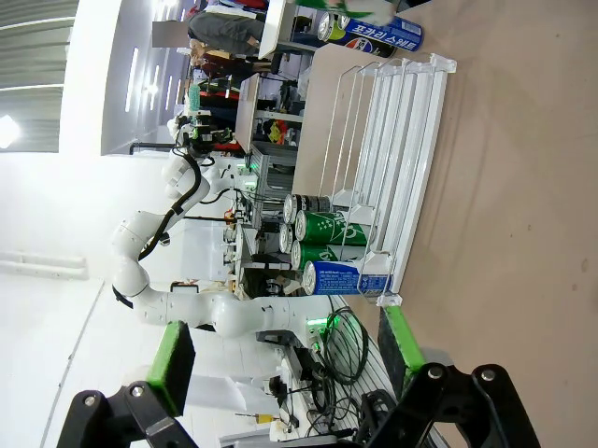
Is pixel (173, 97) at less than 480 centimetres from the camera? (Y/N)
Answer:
N
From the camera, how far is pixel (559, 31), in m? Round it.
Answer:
0.23 metres
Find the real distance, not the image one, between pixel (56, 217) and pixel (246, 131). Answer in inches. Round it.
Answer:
117 inches
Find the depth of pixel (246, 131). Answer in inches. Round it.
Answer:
97 inches
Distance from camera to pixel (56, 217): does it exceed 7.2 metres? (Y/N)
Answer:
N
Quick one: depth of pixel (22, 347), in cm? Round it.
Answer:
240 centimetres
